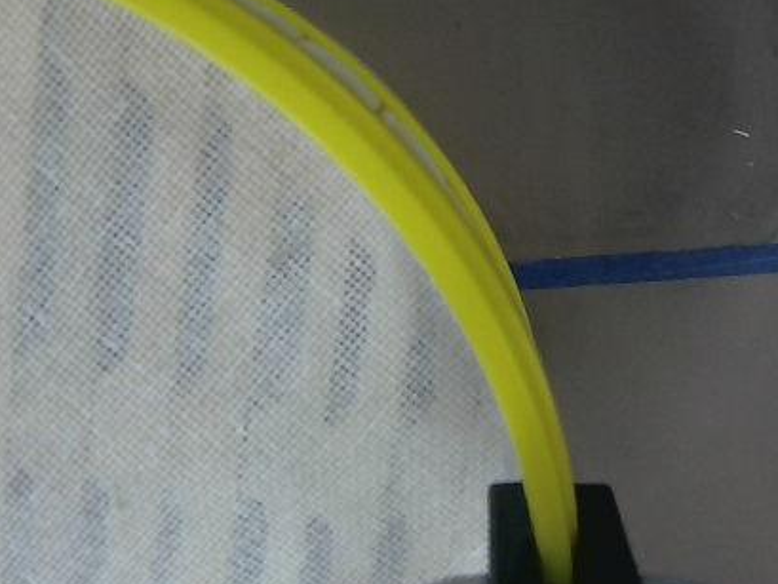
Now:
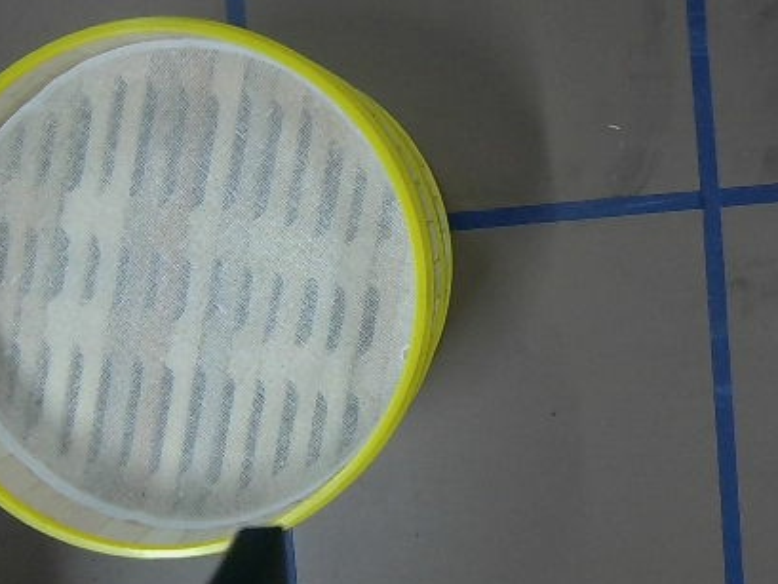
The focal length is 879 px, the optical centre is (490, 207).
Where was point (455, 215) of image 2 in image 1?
hidden
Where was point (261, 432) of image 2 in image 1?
out of view
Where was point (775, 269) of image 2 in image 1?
out of view
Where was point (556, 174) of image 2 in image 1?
[642, 205]
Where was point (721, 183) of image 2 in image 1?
out of view
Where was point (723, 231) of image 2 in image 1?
out of view
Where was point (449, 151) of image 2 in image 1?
[468, 164]
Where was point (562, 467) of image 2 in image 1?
out of view
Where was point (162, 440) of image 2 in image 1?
out of view
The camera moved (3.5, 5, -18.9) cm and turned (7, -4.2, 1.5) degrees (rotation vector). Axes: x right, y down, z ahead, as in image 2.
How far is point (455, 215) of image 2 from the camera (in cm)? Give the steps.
Match in image 1: hidden, so can't triangulate
Depth ≈ 47.0 cm
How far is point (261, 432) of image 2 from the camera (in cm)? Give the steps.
Match in image 1: out of view, so can't triangulate
Depth ≈ 39.0 cm
